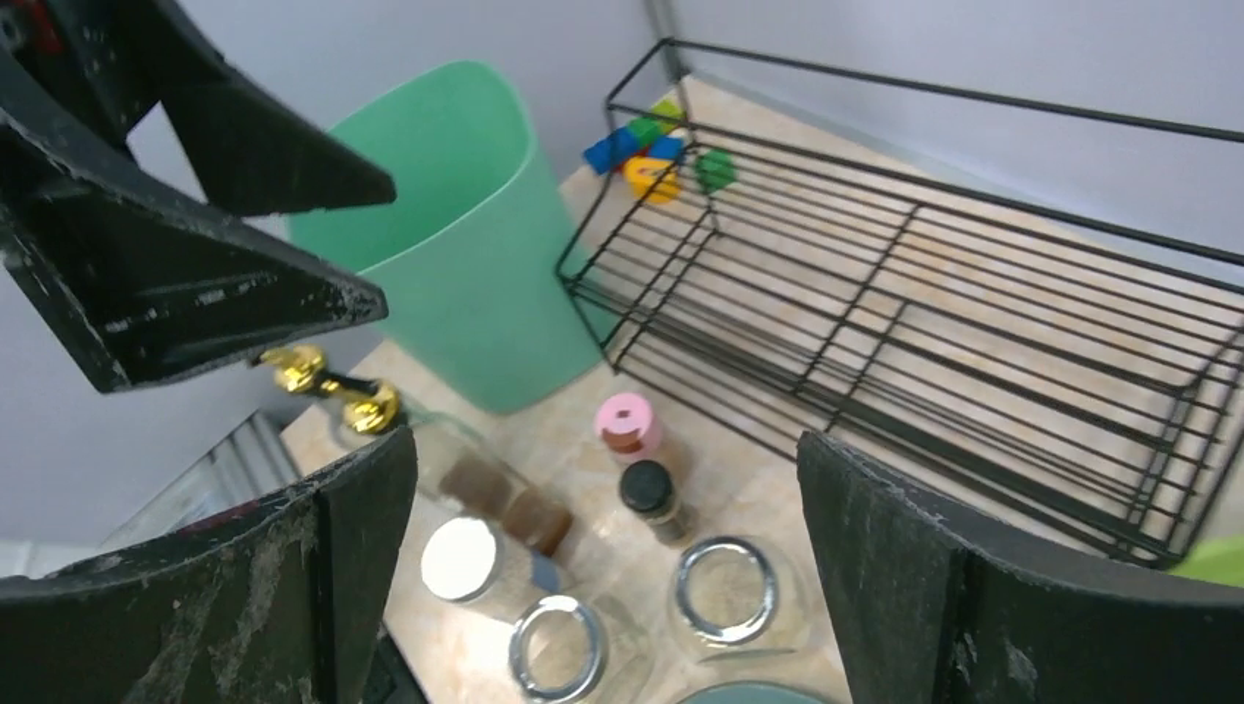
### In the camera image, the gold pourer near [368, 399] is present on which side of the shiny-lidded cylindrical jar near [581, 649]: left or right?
Left

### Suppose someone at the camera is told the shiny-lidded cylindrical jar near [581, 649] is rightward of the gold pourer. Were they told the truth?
Yes

